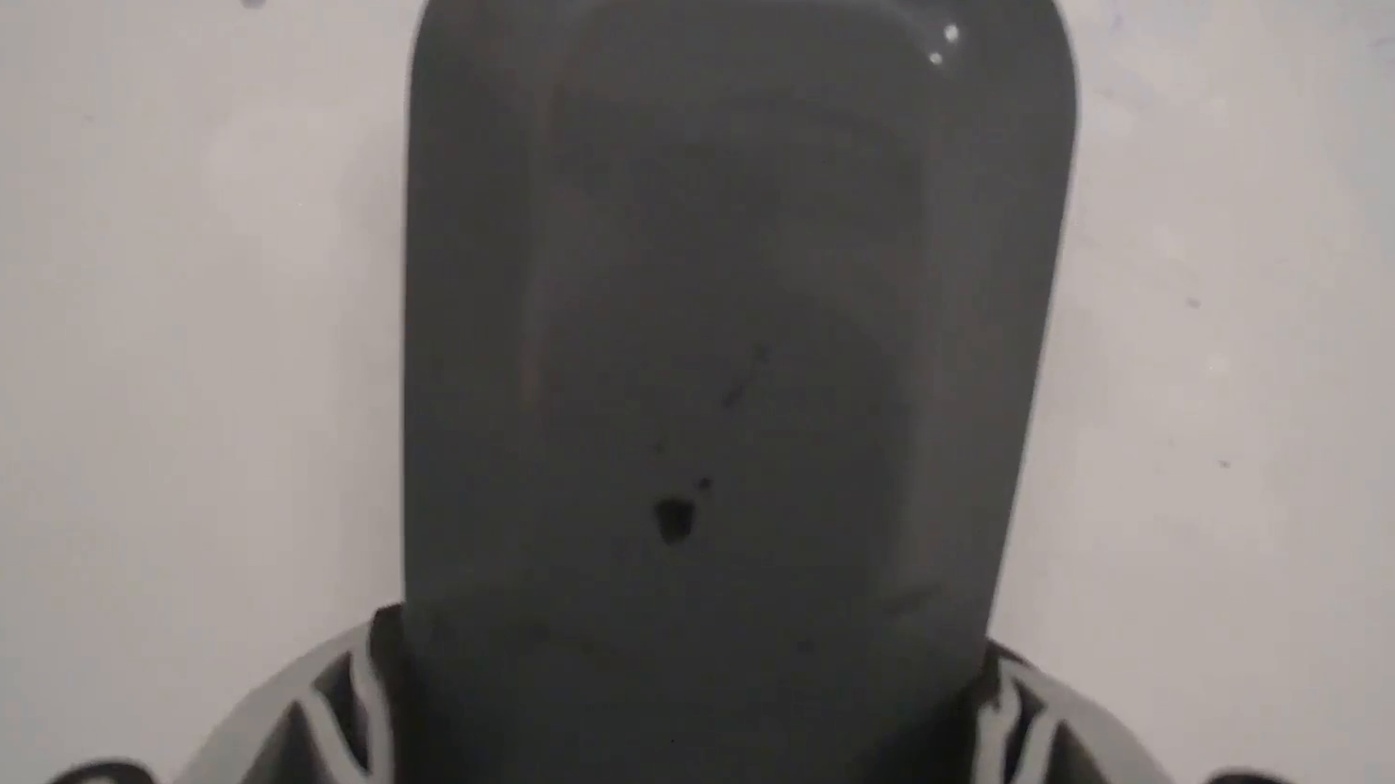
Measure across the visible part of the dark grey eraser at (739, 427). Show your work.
Physical size ≈ 6.3 cm
Endpoints: (403, 416), (1026, 437)
Size in the image = √((1026 − 403)² + (437 − 416)²) = 623 px
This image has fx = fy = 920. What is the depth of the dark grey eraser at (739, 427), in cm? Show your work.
Depth = focal length × physical size ÷ size in the image = 920 × 6.3 ÷ 623 = 9.3 cm
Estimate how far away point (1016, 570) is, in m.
0.111
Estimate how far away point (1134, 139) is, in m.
0.095
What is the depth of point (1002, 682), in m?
0.098
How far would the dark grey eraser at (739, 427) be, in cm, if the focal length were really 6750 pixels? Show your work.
Depth = focal length × physical size ÷ size in the image = 6750 × 6.3 ÷ 623 = 68.3 cm
